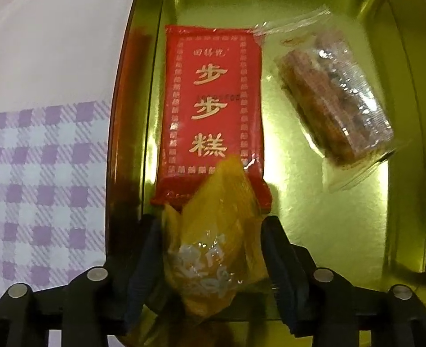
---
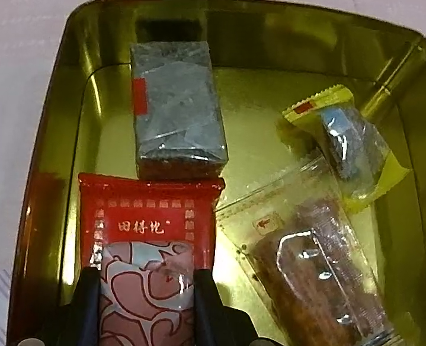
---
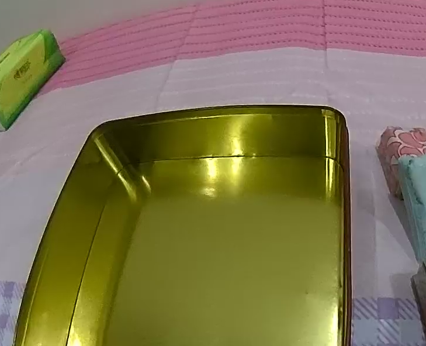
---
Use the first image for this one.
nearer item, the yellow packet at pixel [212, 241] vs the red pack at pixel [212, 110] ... The yellow packet.
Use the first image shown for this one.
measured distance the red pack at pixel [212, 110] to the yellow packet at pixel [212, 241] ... 2.6 inches.
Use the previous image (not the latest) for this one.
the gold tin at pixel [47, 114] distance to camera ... 4.6 inches.
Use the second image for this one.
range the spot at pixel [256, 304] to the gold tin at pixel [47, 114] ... 4.4 inches.
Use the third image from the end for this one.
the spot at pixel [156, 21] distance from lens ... 5.5 inches.
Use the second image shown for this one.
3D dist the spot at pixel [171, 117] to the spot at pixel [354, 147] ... 3.2 inches.
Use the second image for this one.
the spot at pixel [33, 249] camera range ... 4.1 inches.
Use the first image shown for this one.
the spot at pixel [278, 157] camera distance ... 5.8 inches.
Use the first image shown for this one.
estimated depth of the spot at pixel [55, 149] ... 6.1 inches.
